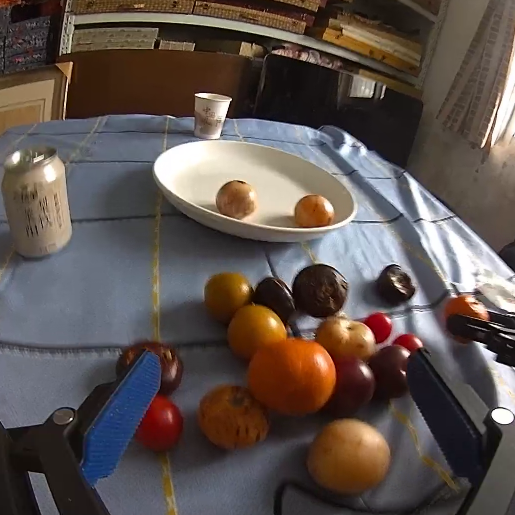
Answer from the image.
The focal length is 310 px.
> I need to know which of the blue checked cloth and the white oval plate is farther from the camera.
white oval plate
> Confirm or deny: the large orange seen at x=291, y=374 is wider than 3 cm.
yep
